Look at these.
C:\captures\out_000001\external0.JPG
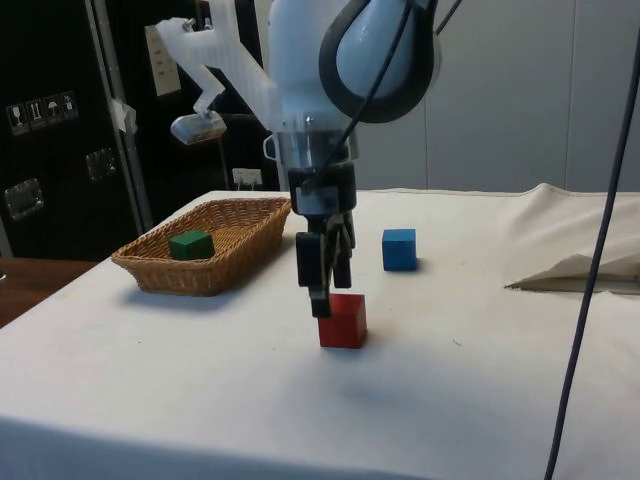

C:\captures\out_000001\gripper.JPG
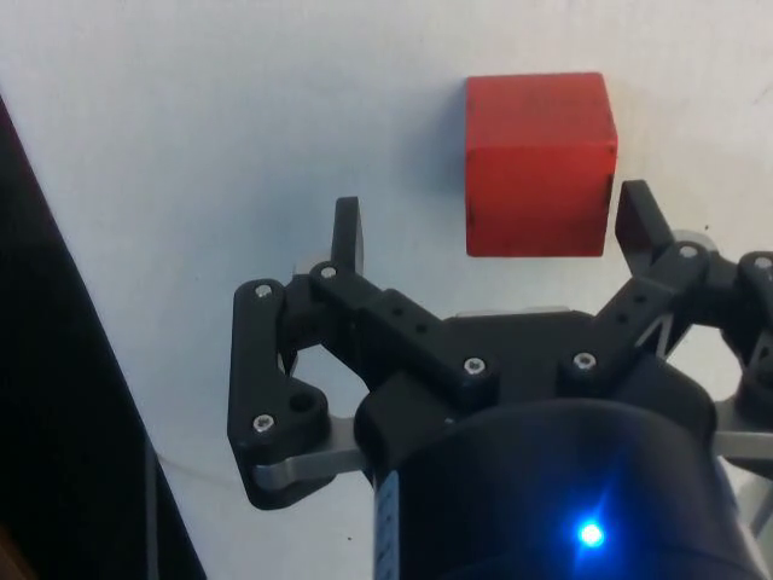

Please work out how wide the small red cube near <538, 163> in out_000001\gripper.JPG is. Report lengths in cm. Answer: Around 4.9 cm, I'd say.
